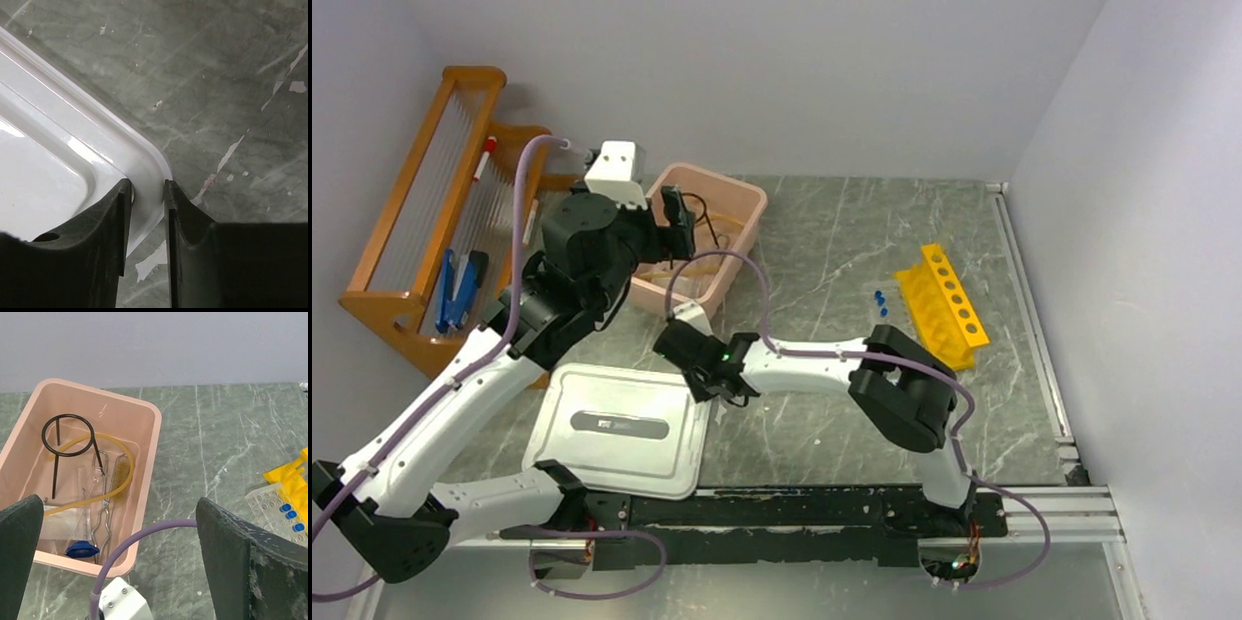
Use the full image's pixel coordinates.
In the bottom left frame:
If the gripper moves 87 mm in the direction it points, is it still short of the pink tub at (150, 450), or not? yes
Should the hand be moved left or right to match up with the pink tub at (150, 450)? right
